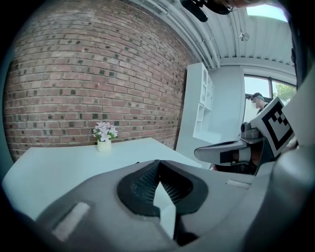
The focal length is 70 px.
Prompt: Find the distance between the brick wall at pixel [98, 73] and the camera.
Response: Roughly 39.9 cm

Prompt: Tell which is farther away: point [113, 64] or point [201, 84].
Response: Point [201, 84]

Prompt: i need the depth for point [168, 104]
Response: Roughly 97.7 cm

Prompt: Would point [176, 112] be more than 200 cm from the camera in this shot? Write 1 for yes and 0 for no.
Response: 0

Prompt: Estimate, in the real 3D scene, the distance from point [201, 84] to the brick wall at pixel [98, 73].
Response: Roughly 119.8 cm

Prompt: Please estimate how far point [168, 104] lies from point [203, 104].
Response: Roughly 57.6 cm

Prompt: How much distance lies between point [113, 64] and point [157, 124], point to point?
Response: Roughly 75.3 cm

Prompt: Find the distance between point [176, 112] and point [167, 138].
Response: Roughly 43.2 cm

